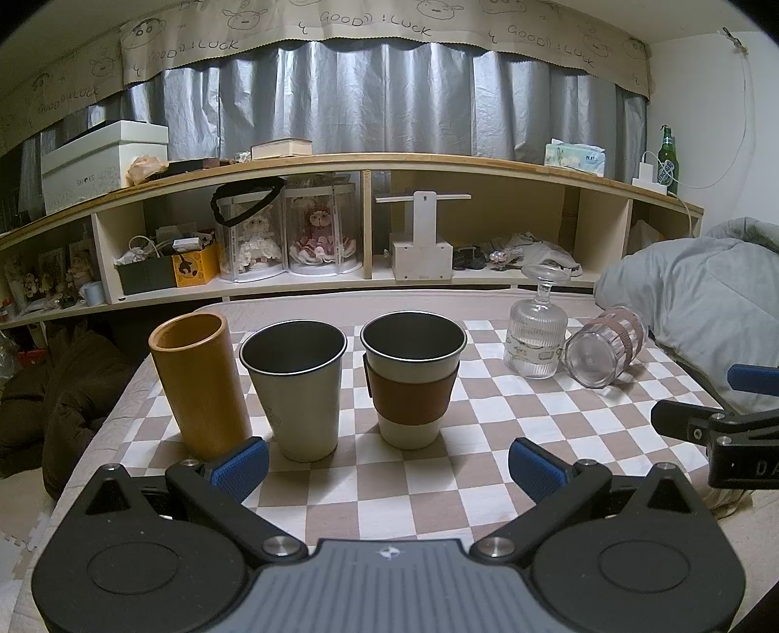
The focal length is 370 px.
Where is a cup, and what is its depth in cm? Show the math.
Pixel: (290, 359)
Opposite edges: (283, 454), (295, 320)
Size in pixels = √((295 - 283)² + (454 - 320)²) = 135 px
Actual size ≈ 11.7 cm
Depth = focal length · actual size / size in pixels = 370 · 11.7 / 135 = 32.1 cm
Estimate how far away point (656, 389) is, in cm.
38.0
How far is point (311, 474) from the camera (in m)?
0.293
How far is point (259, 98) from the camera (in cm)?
83.7
